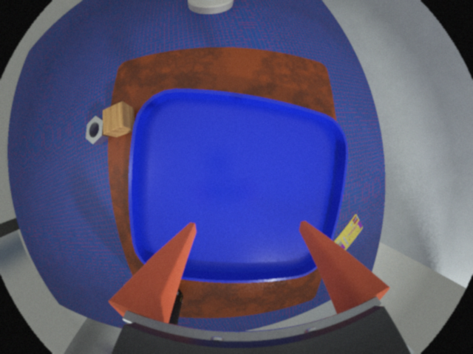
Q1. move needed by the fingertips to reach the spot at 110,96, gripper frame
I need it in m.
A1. left 0.219m / up 0.156m / forward 0.097m

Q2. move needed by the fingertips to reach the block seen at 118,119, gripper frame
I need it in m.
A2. left 0.162m / up 0.105m / forward 0.057m

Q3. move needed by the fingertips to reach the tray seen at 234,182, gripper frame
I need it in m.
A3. left 0.014m / up 0.011m / forward 0.090m

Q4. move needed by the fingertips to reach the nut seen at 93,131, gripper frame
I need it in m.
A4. left 0.240m / up 0.100m / forward 0.074m

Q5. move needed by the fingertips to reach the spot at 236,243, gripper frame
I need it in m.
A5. left 0.012m / down 0.080m / forward 0.072m

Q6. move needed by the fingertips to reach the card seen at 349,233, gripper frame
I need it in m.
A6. right 0.221m / down 0.104m / forward 0.098m

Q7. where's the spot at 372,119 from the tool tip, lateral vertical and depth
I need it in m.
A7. right 0.281m / up 0.131m / forward 0.153m

